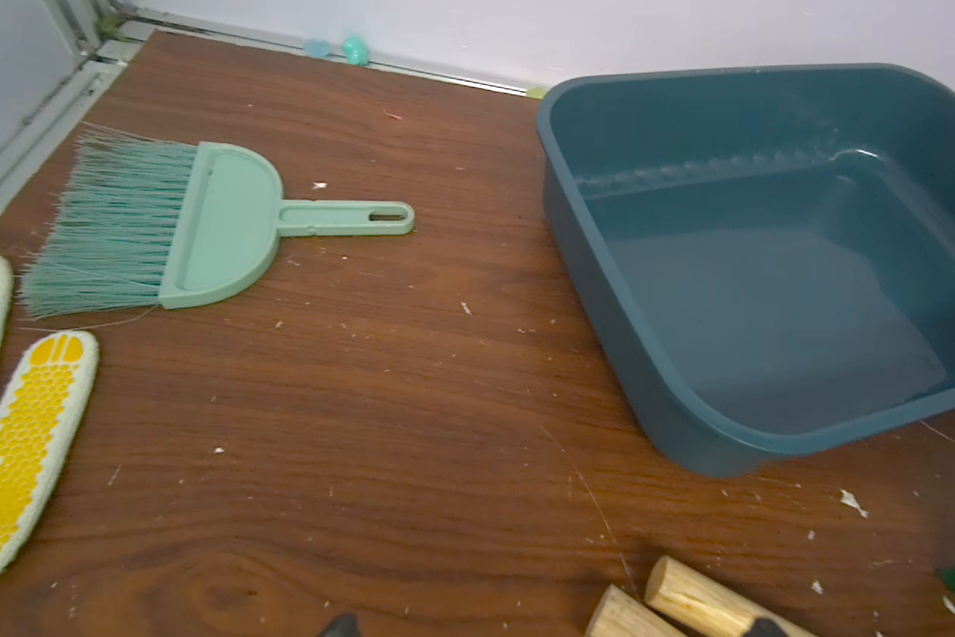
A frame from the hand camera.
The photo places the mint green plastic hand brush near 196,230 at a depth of 295 mm.
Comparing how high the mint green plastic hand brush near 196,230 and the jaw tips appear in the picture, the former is higher.
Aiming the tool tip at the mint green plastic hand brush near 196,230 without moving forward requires 201 mm left and 7 mm up.
